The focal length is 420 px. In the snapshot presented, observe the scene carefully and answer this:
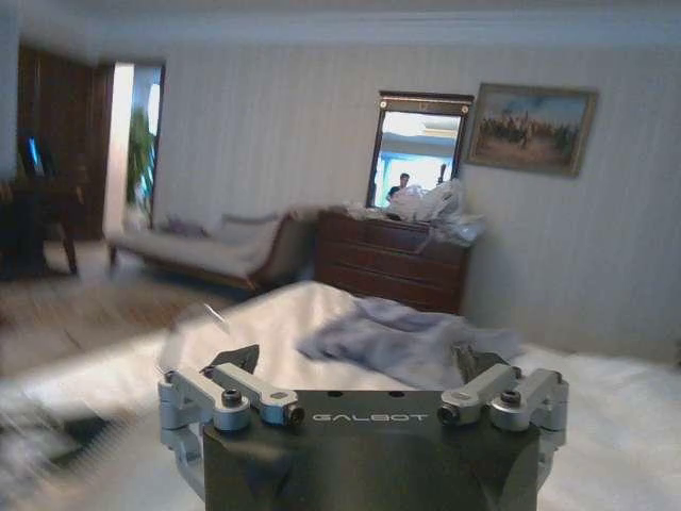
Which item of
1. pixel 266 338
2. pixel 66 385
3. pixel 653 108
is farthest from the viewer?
pixel 653 108

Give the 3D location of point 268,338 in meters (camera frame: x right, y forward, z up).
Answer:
(-0.174, 1.084, -0.208)

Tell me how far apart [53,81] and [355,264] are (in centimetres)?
344.7

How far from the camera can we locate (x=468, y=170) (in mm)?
3269

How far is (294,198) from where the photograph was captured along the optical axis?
3.835m

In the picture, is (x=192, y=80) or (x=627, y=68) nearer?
(x=627, y=68)

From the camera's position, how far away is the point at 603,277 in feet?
9.831

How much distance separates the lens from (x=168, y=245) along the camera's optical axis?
3.548m

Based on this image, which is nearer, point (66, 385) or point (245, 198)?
point (66, 385)

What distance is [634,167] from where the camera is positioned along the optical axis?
2.871m

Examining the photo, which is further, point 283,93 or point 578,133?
point 283,93

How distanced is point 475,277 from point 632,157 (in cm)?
136.0

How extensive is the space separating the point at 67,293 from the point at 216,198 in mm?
1595

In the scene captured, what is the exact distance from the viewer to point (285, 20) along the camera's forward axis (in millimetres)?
3706

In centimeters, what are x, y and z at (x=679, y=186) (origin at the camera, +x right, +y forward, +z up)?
(232.5, 279.0, 48.2)

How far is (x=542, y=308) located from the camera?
3166 mm

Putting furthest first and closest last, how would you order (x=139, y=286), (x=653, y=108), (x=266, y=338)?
(x=139, y=286) → (x=653, y=108) → (x=266, y=338)

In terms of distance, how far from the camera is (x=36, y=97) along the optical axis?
12.600 ft

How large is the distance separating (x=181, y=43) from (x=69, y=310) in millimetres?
2863

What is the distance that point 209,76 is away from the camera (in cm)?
404.9

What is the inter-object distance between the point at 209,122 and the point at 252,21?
1.015 m

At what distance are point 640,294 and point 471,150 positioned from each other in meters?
1.582

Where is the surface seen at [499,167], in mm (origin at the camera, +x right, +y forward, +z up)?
(1257, 3183, 694)
